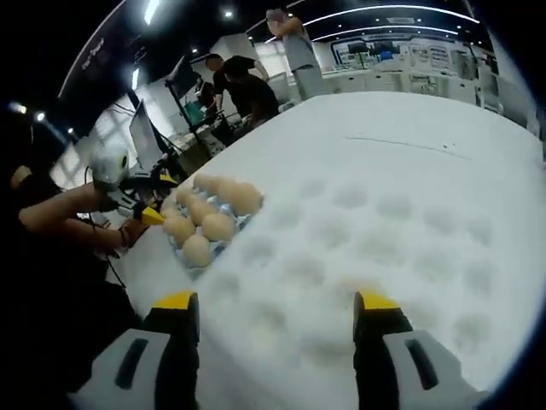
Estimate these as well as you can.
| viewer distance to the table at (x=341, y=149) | 13 in. |
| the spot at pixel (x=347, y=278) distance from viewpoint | 5 in. |
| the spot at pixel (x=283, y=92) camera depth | 64 in. |
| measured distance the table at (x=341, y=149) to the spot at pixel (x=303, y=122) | 11 in. |
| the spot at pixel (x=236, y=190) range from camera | 10 in. |
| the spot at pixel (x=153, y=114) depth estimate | 118 in. |
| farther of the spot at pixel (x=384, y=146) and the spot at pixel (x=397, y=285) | The spot at pixel (x=384, y=146). |
